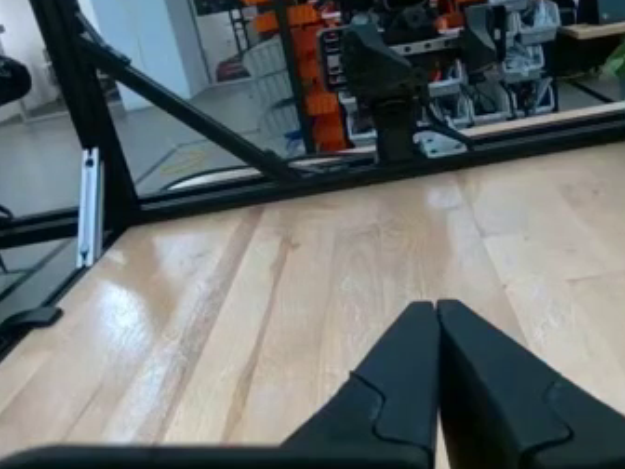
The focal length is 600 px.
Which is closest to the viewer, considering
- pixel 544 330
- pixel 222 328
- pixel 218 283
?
pixel 544 330

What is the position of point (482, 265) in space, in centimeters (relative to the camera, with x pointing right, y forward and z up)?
(14.5, 49.4, -2.6)

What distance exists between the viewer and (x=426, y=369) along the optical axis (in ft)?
0.245

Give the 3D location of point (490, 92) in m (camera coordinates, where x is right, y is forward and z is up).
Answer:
(0.722, 2.343, 0.576)

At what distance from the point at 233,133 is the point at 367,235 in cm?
24.7

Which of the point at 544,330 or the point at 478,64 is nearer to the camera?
the point at 544,330

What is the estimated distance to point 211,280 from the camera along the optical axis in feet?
1.942

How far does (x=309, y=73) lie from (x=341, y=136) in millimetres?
324

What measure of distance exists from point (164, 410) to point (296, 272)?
19.3cm

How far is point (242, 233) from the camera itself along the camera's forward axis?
2.260 ft

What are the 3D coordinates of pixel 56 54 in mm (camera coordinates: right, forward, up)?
(-291, 709, 207)

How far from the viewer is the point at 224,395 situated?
16.28 inches

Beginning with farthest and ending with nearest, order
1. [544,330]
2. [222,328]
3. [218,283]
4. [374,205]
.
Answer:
1. [374,205]
2. [218,283]
3. [222,328]
4. [544,330]

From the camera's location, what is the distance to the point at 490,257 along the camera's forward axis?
1.646ft

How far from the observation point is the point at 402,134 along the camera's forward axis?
0.731 metres

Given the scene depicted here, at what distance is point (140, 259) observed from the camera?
2.252 ft

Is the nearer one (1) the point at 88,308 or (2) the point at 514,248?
(2) the point at 514,248

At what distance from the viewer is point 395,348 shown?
82 mm

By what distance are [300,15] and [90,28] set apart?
2051mm

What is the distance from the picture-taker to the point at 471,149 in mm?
727

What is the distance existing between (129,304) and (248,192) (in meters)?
0.241

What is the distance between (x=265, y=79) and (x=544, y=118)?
2.266 m

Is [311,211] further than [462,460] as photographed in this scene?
Yes
